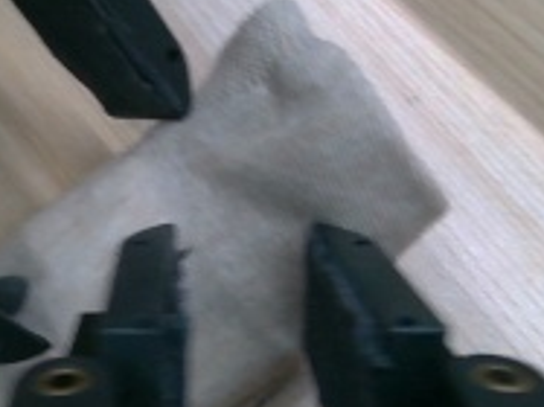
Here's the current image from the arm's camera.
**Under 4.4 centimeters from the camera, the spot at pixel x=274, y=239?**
No.

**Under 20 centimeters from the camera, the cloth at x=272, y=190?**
Yes.

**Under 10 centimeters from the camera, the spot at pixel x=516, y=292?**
No.

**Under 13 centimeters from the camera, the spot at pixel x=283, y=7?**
Yes.

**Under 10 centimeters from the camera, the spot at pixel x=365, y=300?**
Yes.

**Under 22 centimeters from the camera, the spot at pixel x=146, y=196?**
Yes.

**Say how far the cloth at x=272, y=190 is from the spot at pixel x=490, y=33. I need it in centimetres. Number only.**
9.4

